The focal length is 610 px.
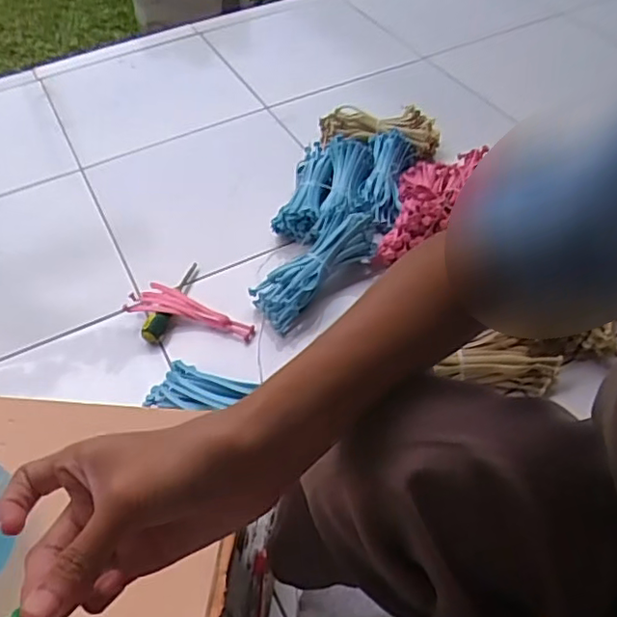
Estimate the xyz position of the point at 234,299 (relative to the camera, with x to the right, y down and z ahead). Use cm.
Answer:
(-11.4, -1.4, 93.3)

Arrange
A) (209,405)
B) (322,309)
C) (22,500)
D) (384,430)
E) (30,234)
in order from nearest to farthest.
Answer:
(22,500) → (384,430) → (209,405) → (322,309) → (30,234)

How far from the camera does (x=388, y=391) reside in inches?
12.63

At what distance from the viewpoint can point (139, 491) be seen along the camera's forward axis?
240mm

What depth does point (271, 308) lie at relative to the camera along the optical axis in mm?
836

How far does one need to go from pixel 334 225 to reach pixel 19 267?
78.4cm

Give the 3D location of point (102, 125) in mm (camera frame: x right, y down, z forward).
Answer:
(-490, -435, 1443)

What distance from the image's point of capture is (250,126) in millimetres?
1190

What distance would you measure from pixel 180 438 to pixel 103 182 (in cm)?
101.7

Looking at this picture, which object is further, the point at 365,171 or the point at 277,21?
the point at 277,21

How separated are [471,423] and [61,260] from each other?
1207mm

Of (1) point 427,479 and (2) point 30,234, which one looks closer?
(1) point 427,479

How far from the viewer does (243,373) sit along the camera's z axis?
2.731ft

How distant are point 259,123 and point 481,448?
3.230 ft

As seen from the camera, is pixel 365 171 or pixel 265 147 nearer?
pixel 365 171

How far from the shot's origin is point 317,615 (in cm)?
61.2

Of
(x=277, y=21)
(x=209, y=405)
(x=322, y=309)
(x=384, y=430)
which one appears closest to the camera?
(x=384, y=430)

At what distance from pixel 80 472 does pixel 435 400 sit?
186 mm

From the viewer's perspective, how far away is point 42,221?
1210 millimetres

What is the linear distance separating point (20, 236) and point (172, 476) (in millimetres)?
1135

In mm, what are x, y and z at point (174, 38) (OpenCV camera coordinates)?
(-304, -615, 1377)

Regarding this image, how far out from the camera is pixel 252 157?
1267 millimetres

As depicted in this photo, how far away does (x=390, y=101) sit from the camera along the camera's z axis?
1307 millimetres
